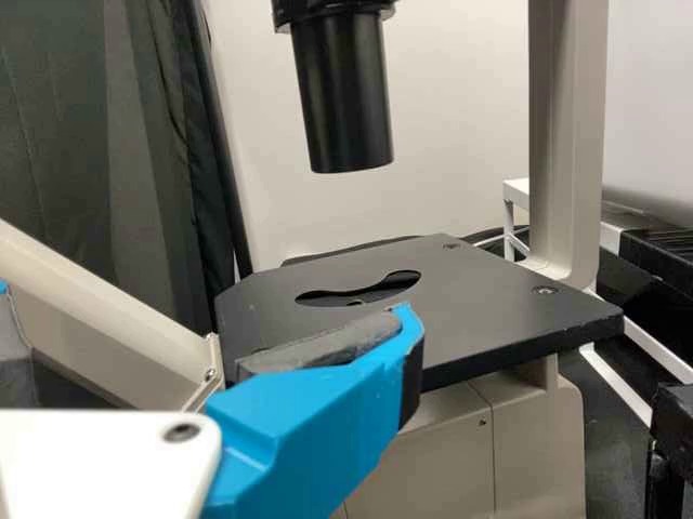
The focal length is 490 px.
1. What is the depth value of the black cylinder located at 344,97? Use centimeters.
Around 22.8 cm.
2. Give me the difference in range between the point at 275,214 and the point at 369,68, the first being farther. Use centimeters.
Around 71.5 cm.
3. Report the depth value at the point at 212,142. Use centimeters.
Around 90.6 cm.
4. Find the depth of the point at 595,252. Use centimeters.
Around 29.7 cm.
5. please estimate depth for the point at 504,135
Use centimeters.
Around 89.0 cm.
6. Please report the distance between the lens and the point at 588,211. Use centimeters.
Around 28.9 cm.
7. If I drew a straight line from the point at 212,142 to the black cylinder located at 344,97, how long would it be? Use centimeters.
Around 73.3 cm.
